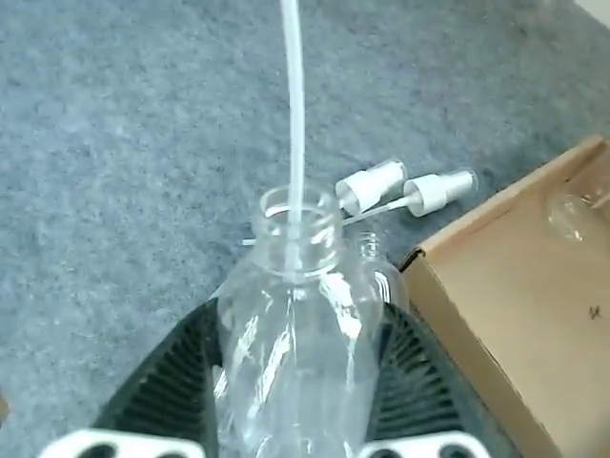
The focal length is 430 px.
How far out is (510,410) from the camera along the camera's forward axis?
7.86 inches

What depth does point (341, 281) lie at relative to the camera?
0.380 ft

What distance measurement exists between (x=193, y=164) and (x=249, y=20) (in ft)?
0.424

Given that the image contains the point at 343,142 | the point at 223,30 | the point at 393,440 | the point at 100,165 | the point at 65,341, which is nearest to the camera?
the point at 393,440

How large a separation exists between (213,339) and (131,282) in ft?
0.449

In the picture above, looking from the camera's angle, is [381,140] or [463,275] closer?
[463,275]

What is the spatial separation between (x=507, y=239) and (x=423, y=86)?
12.5cm

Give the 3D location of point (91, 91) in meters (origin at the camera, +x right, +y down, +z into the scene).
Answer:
(-0.140, -0.086, 0.270)

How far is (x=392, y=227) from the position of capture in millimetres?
258

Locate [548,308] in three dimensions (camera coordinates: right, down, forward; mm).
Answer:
(133, 46, 248)

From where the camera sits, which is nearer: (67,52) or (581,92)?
(67,52)

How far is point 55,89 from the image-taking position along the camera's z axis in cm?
26.7

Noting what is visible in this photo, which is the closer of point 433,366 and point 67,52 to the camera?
point 433,366

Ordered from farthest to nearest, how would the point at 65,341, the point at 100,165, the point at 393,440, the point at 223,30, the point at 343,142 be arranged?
the point at 223,30
the point at 343,142
the point at 100,165
the point at 65,341
the point at 393,440

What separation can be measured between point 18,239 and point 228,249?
107 mm

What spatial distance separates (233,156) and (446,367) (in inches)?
7.97

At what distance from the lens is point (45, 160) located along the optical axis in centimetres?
24.5

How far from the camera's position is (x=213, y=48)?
29.9 cm

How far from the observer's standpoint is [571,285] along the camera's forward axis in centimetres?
25.7

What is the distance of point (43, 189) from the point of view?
0.237 meters

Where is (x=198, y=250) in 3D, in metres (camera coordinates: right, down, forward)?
(-0.065, 0.012, 0.235)

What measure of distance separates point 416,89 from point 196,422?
28.1cm

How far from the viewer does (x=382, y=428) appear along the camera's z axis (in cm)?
8.2
